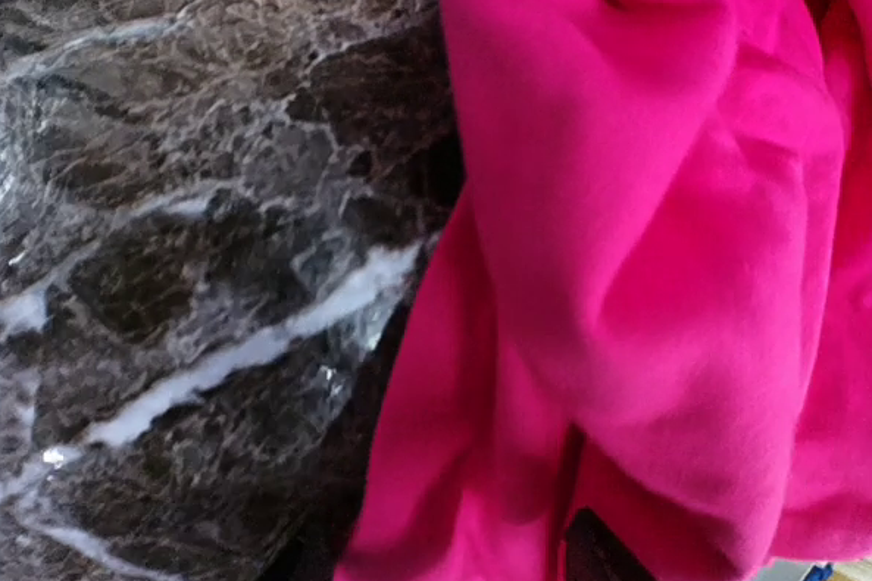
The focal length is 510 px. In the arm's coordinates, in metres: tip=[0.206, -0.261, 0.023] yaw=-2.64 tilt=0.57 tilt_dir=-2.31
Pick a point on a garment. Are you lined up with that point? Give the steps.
Garment: at (665, 334)
Where the gripper would land: (448, 533)
Offset right in the image ≈ 0.017 m
Offset up in the image ≈ 0.050 m
Image right, in the arm's axes = (cos(yaw), sin(yaw)) = (cos(-2.64), sin(-2.64)) = (-0.877, -0.481)
Image up, in the arm's axes = (-sin(yaw), cos(yaw)) = (0.481, -0.877)
Move = offset right × image right + offset up × image up = 0.017 × (-0.877, -0.481) + 0.050 × (0.481, -0.877) = (0.009, -0.052) m
Goal = tip + move = (0.206, -0.261) + (0.009, -0.052) = (0.215, -0.313) m
Length of the move = √(0.009² + (-0.052)²) = 0.053 m
Lined up (within 0.02 m)? 0.053 ≥ 0.02, so no
